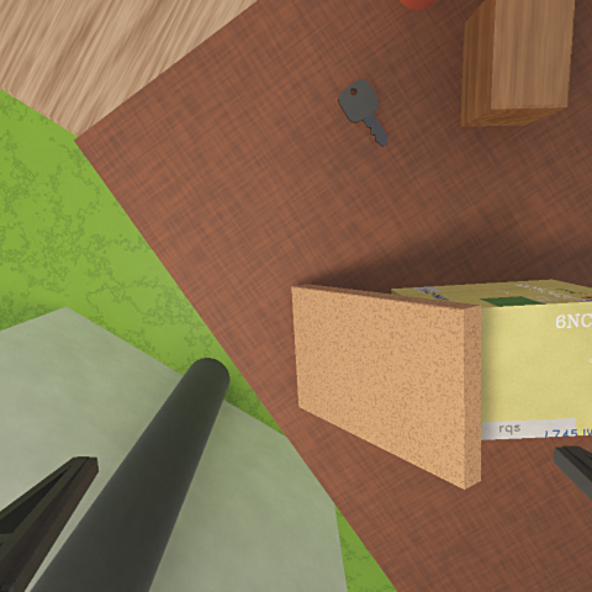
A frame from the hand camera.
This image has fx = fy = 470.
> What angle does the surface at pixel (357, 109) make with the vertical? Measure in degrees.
90
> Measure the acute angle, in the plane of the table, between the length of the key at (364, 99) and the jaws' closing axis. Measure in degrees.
59
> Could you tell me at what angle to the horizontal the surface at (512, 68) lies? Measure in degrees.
0
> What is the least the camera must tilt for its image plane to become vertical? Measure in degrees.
81
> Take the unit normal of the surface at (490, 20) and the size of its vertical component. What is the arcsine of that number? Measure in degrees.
2
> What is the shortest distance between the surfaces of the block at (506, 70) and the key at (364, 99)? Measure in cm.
4.2
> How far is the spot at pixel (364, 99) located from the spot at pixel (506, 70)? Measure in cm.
7.3
